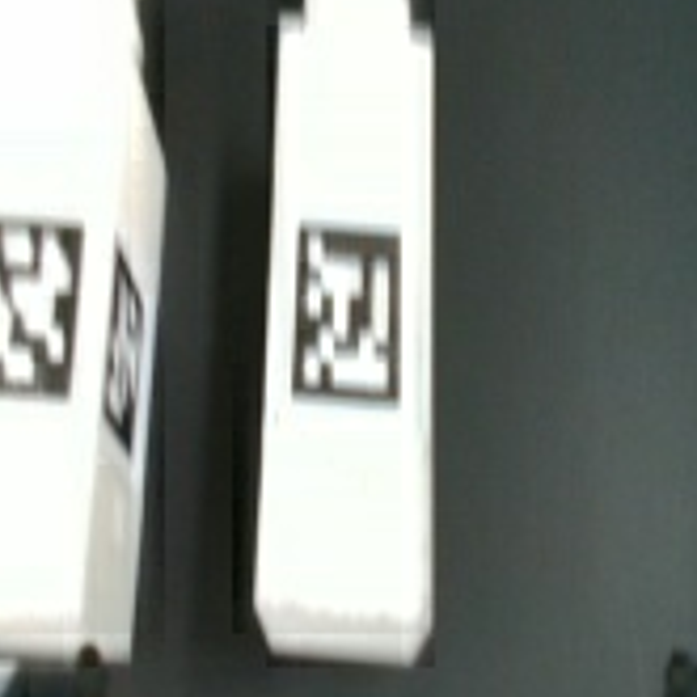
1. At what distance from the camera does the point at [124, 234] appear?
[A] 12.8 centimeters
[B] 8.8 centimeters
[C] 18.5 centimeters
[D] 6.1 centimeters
A
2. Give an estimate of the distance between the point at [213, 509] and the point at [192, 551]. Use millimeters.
7 millimeters
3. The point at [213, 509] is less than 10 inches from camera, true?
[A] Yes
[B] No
A
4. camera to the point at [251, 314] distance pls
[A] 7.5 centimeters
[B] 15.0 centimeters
B
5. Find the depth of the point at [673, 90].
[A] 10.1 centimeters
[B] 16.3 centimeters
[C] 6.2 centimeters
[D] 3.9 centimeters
B
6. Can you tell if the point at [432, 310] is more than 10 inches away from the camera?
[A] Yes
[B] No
B
